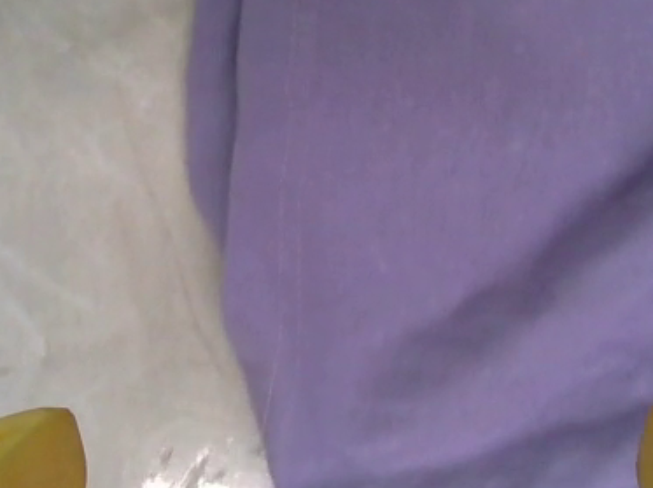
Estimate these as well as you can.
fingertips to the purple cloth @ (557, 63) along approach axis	0.13 m.
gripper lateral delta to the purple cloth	0.06 m to the right.
